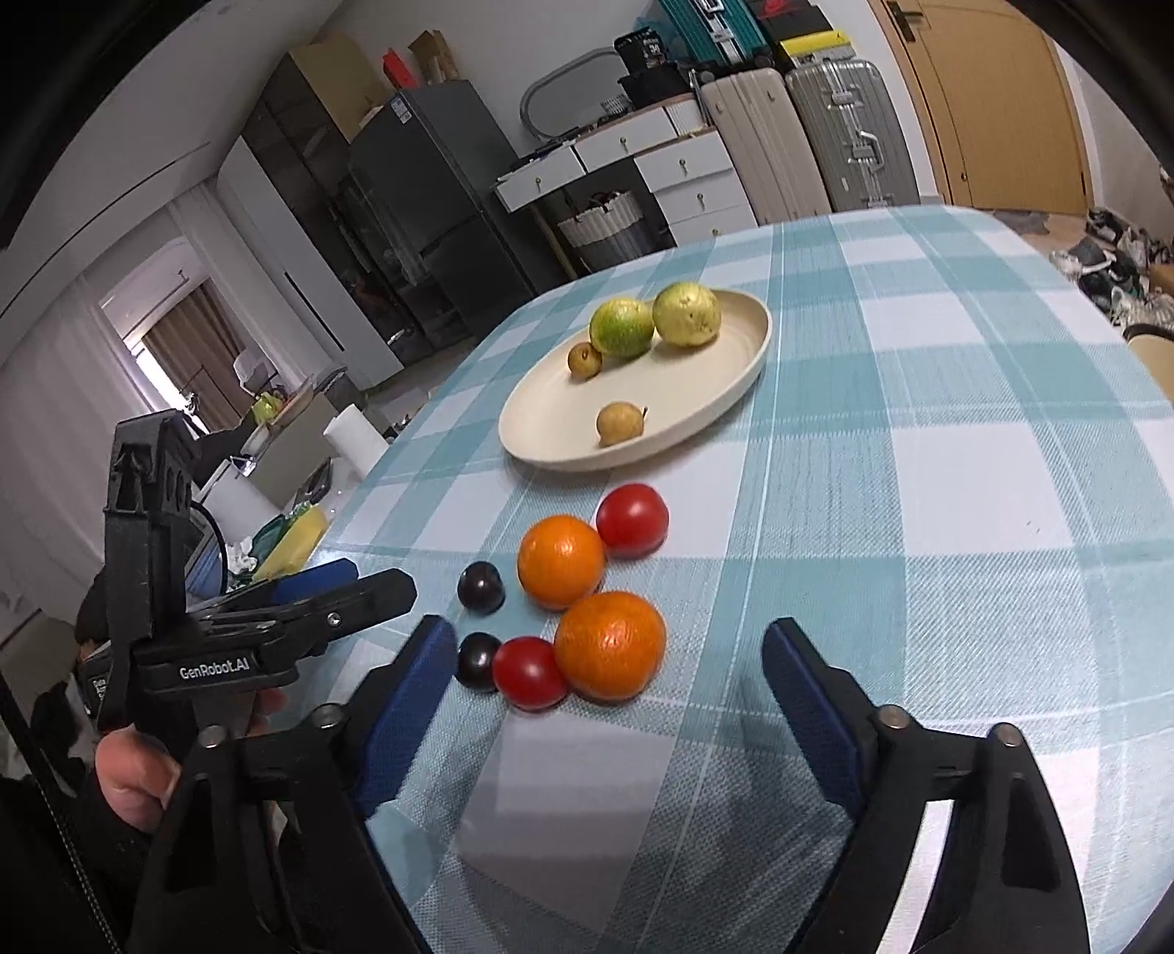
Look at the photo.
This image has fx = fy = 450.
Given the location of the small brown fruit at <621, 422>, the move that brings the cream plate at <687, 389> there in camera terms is 0.042 meters to the left, 0.027 meters down and 0.028 meters back.
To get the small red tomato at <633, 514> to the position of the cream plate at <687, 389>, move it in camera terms 0.039 meters to the right, 0.077 meters up and 0.085 meters forward.
